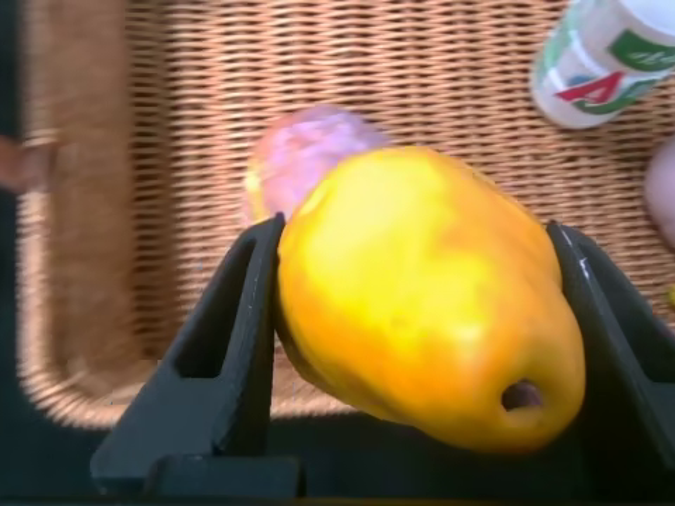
Query: Compute the depth of point [618, 315] in camera coordinates. Measure in centimetres.
Result: approximately 9.2 cm
Query: Of point [376, 204] and point [123, 293], which has the smaller depth?
Result: point [376, 204]
Query: Which is the more faraway one, point [499, 485] or point [595, 290]?
Result: point [499, 485]
Query: Straight-line distance, point [123, 293] to point [376, 204], in centimetres?
Result: approximately 16.7 cm
Query: At what distance from the camera does point [547, 415] appear, in centimetres?
Result: approximately 7.0 cm
Query: point [363, 325] further than 20 cm from cam
Result: no
